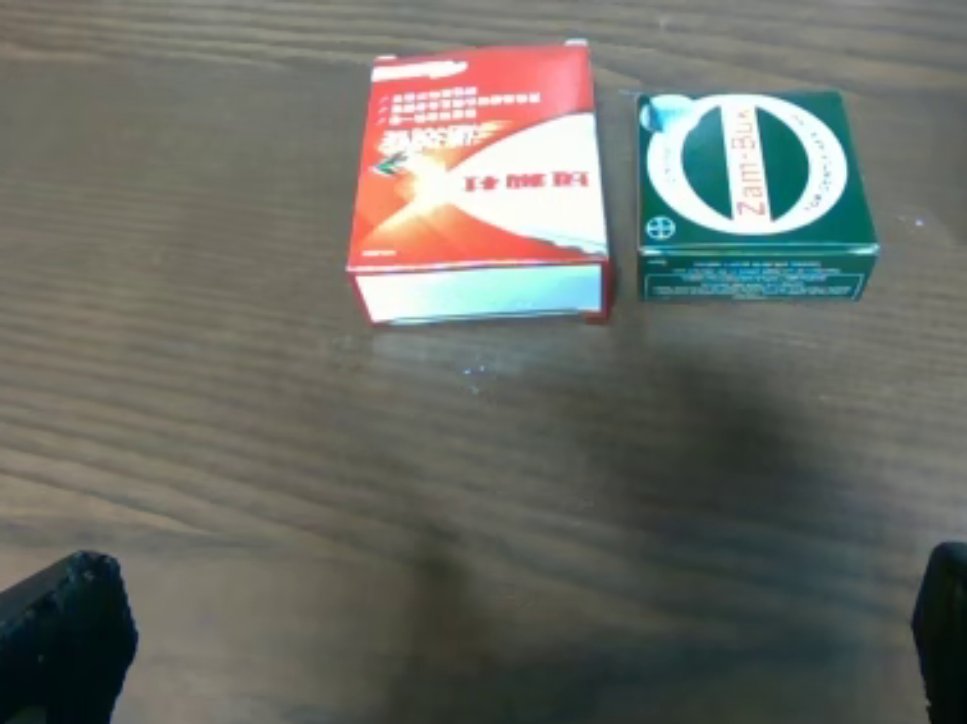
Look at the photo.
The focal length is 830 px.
Is the green box at (755,216)'s width under 3 cm? Reply YES or NO. -> NO
Measure the width of the red box at (482,244) from the image. (in centimetres) A rough figure will do. -> 7 cm
Find the distance between the green box at (755,216) and the camera. (in centimetres) A rough figure will do. -> 23 cm
Find the real distance, not the image one, between the green box at (755,216) and the red box at (482,244). (in centimetres) A rough figure will do. -> 7 cm
